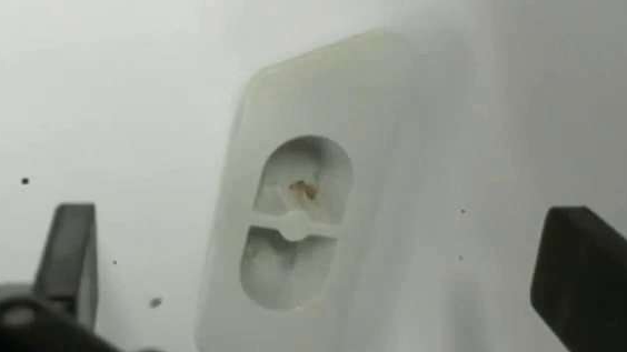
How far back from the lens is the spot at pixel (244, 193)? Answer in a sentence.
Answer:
The camera sees the spot at pixel (244, 193) at a depth of 20.4 cm.
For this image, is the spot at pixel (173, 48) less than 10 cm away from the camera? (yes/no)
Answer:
No.
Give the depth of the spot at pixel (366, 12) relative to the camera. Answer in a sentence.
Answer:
Measured from the camera, the spot at pixel (366, 12) is 19.9 cm away.
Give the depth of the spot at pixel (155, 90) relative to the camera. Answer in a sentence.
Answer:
The spot at pixel (155, 90) has a depth from the camera of 19.2 cm.
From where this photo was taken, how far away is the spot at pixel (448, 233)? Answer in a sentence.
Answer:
Along the camera's viewing axis, the spot at pixel (448, 233) is 21.9 cm out.
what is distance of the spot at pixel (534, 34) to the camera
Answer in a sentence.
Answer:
Seen from the camera, the spot at pixel (534, 34) lies at a depth of 21.0 cm.
